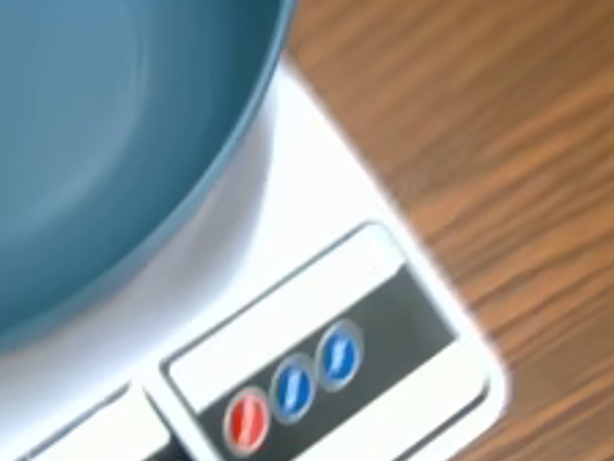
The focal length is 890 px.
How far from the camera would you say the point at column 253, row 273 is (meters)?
It's about 0.229 meters away.
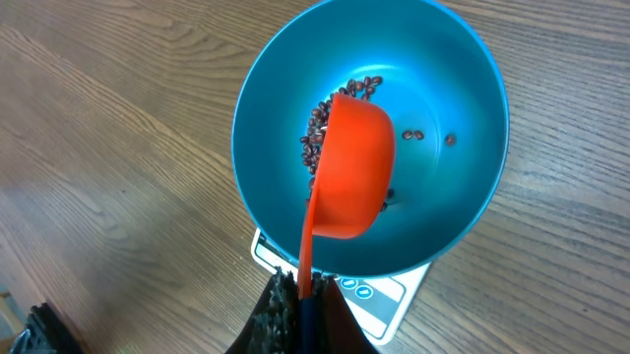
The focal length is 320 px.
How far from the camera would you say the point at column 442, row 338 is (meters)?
It's about 0.253 meters away.
